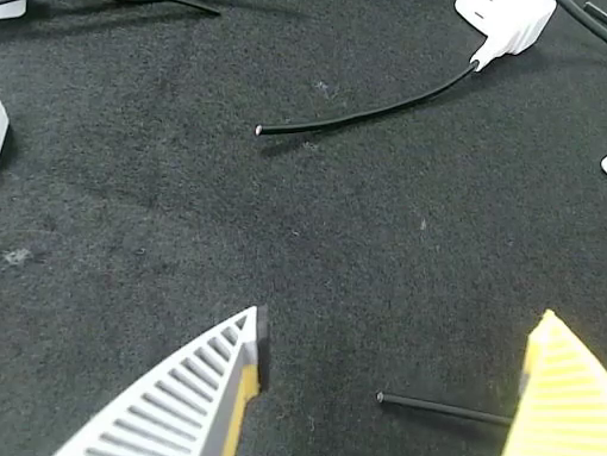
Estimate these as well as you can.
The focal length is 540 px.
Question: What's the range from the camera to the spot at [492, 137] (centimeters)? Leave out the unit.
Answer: 26.8

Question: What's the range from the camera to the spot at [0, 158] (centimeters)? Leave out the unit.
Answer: 21.0

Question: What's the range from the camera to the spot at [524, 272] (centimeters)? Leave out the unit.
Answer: 22.9

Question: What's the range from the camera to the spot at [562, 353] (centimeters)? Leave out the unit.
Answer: 10.9

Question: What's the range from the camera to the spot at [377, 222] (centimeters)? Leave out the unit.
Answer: 22.8

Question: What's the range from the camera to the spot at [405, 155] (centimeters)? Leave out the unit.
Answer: 25.1

